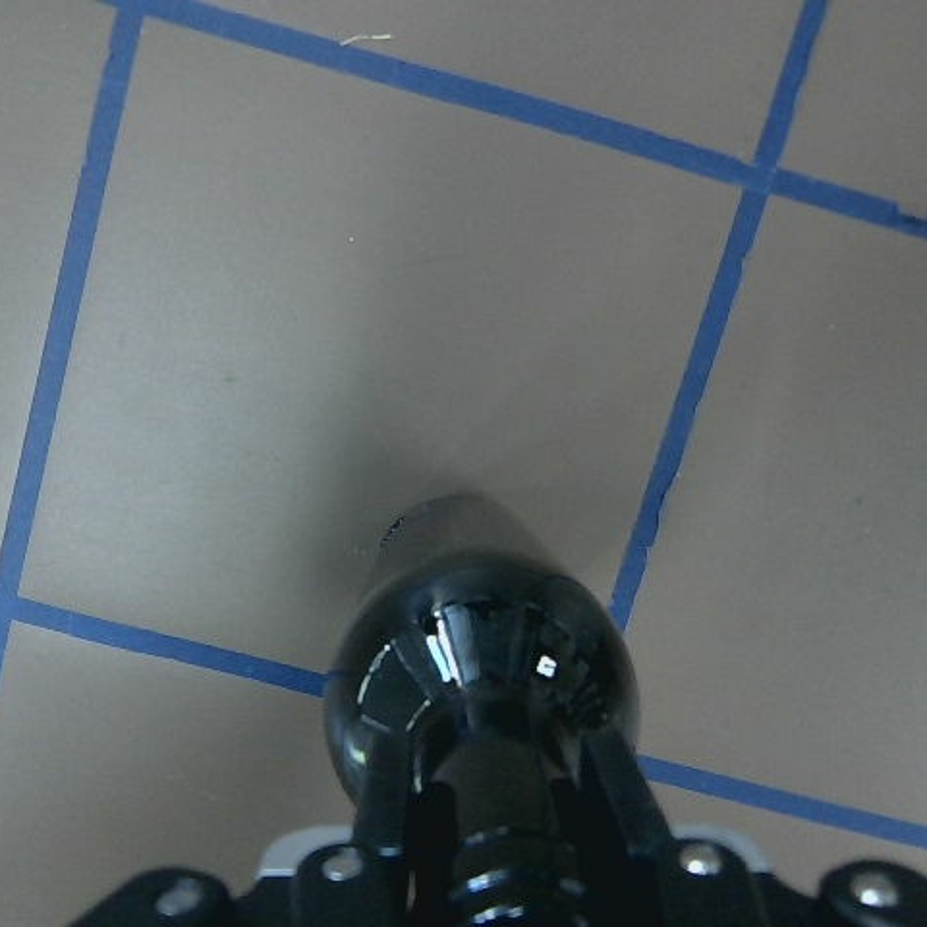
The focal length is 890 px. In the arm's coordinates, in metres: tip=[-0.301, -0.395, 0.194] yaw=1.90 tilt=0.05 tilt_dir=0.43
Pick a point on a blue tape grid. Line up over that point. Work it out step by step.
Blue tape grid: at (761, 182)
Spot straight below the gripper: (455, 533)
Gap right in the picture ≈ 0.116 m
Gap up in the picture ≈ 0.136 m
Picture right, in the arm's axes = (cos(yaw), sin(yaw)) = (cos(1.90), sin(1.90)) = (-0.323, 0.946)
Picture up, in the arm's axes = (-sin(yaw), cos(yaw)) = (-0.946, -0.323)
Move = gap right · picture right + gap up · picture up = 0.116 · (-0.323, 0.946) + 0.136 · (-0.946, -0.323) = (-0.166, 0.066) m
Target = tip + move = (-0.301, -0.395) + (-0.166, 0.066) = (-0.467, -0.329) m
Distance to move = √((-0.166)² + 0.066²) = 0.179 m
Lined up already (within 0.02 m)? 0.179 ≥ 0.02, so no
